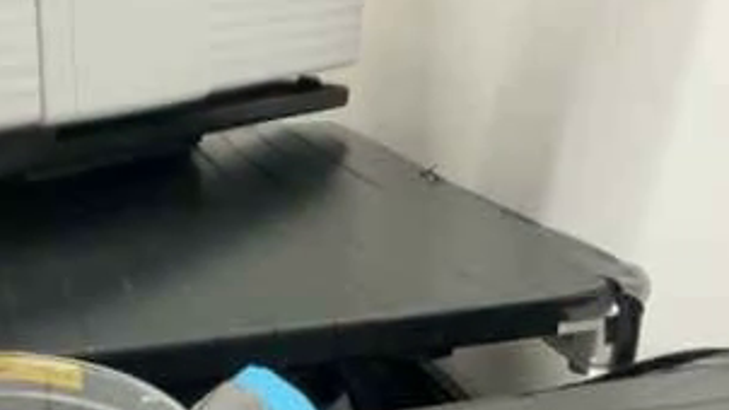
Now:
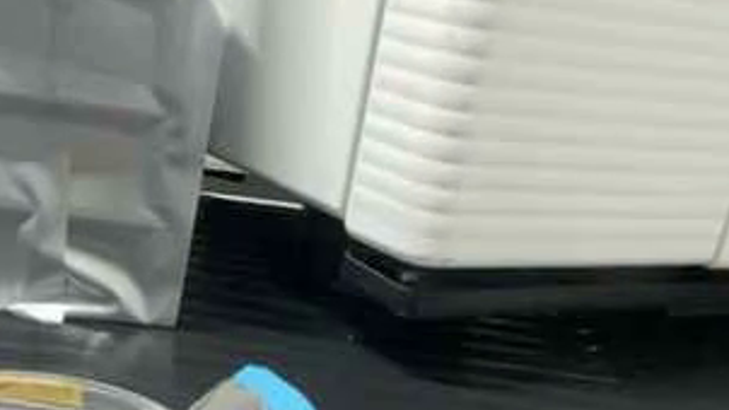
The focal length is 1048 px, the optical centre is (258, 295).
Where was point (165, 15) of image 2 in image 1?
out of view
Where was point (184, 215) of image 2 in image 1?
out of view
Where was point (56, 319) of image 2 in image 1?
out of view
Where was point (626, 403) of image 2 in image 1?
out of view
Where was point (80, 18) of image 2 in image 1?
out of view
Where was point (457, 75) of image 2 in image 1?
out of view
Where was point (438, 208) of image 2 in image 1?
out of view
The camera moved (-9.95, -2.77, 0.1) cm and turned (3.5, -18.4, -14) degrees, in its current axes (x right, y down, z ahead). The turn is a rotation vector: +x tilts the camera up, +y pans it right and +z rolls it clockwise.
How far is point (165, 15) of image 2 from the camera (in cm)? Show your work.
Same point in image 1: out of view, so can't triangulate
Depth by eye: about 31.1 cm
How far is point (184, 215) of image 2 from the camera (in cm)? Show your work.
Same point in image 1: out of view, so can't triangulate
Depth by eye: about 33.2 cm
